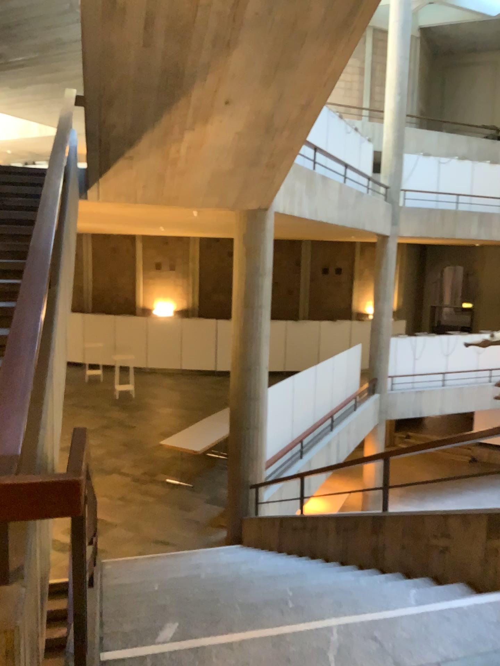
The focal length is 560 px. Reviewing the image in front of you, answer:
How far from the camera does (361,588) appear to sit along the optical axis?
121 inches

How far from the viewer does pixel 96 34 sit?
4469 millimetres

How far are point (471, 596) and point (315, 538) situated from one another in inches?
85.0

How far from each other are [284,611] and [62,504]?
1449 millimetres

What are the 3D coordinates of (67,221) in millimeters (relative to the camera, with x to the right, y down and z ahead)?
(-1261, -728, 3871)

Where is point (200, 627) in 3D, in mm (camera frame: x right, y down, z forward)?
(-216, 1344, 2480)

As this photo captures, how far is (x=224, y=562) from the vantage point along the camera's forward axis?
14.7 feet

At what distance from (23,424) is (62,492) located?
0.38 m

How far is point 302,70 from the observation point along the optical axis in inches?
191

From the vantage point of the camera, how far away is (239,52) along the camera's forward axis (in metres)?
4.75

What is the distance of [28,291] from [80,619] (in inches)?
54.2

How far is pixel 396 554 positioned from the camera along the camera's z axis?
12.1 ft

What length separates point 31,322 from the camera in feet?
7.67

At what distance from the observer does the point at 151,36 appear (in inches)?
179

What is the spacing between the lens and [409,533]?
3607 mm

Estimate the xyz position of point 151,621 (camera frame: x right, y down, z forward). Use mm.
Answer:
(-478, 1445, 2713)
